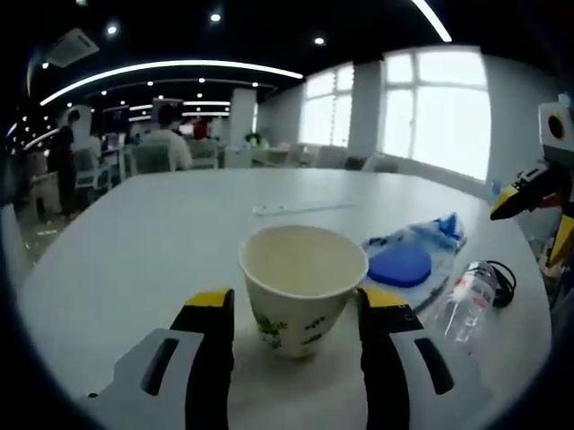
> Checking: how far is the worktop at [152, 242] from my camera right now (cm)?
21.5 centimeters
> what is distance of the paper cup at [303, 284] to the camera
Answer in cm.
12.5 centimeters
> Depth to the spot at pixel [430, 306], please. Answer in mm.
146 millimeters
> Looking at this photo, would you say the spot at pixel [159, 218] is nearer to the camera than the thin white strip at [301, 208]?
yes
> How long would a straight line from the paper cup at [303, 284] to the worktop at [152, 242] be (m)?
0.229 meters
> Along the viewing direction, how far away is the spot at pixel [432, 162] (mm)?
1921 millimeters
